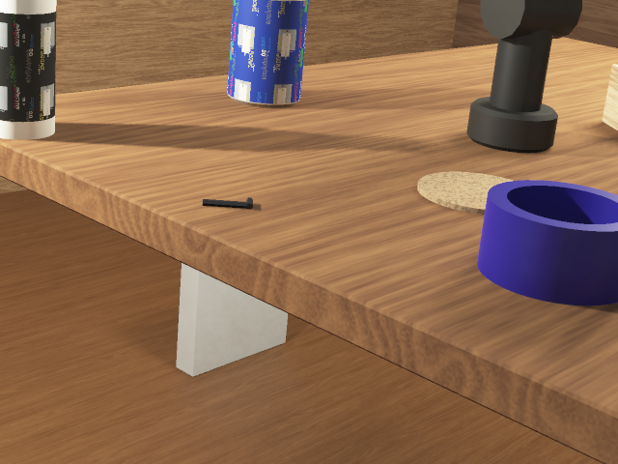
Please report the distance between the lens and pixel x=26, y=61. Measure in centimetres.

86.5 cm

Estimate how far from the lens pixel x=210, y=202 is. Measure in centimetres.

76.9 cm

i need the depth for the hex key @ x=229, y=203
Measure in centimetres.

77.0 cm

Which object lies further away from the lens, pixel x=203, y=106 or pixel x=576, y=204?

pixel x=203, y=106

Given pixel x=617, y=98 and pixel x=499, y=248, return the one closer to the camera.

pixel x=499, y=248

